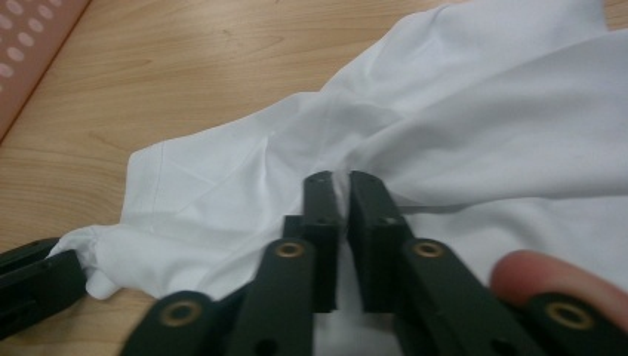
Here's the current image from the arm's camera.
**What's the distance to the spot at pixel (82, 22) from the camera position?**
0.274 meters

**Give the 3D distance separating the spot at pixel (82, 22) and the spot at pixel (73, 306).**
0.246 meters

**Estimate depth: the spot at pixel (449, 242).**
0.092 meters

**Is it the spot at pixel (363, 189) or the spot at pixel (308, 42) that's closer to the camera?**
The spot at pixel (363, 189)

**Depth difference? the spot at pixel (33, 144) vs. the spot at pixel (108, 232).**
0.085 meters

**So how far is the spot at pixel (449, 242) from the spot at pixel (308, 42)?**
0.135 meters

